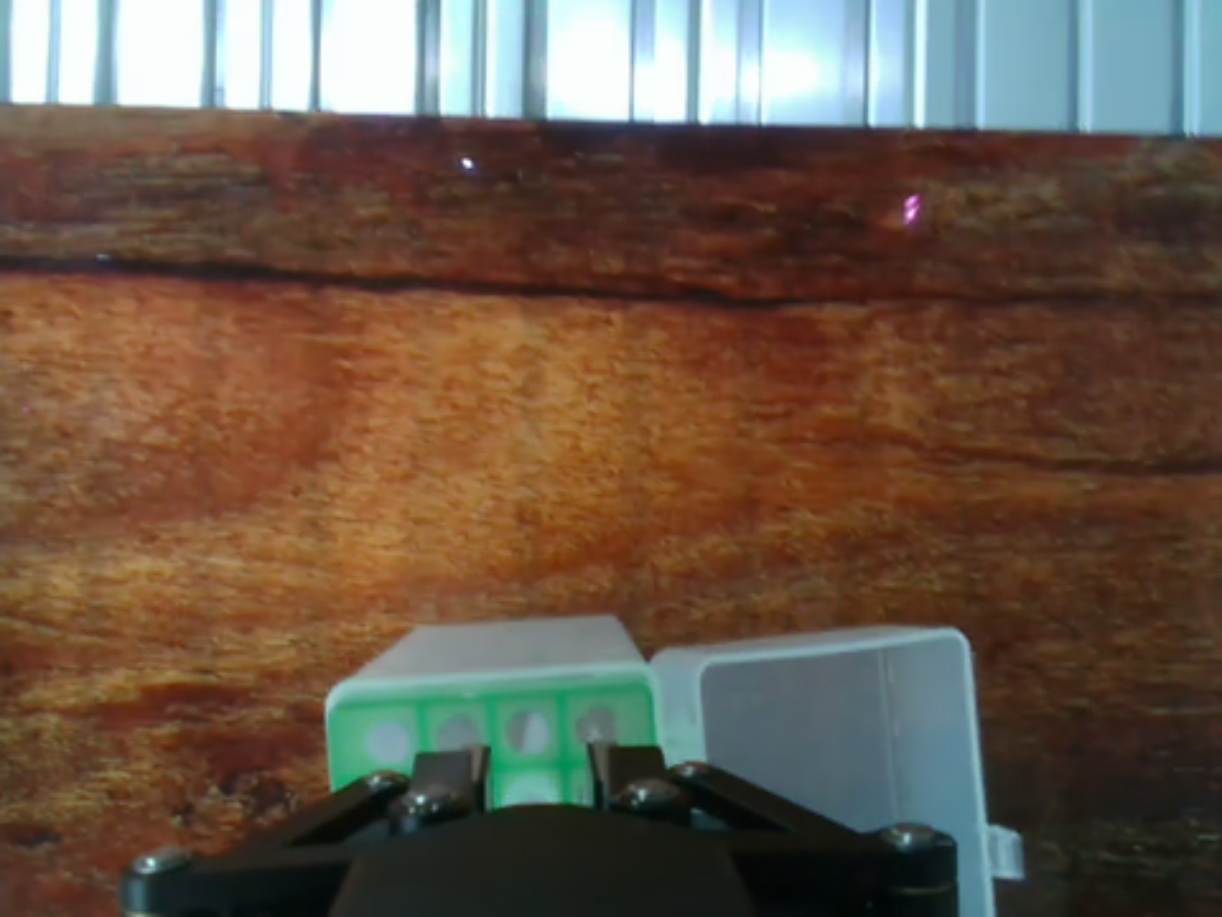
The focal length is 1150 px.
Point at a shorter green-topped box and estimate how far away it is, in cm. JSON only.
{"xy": [533, 689], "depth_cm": 29.3}
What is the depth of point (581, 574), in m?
0.427
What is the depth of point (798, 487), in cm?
42.6
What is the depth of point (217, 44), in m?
0.433
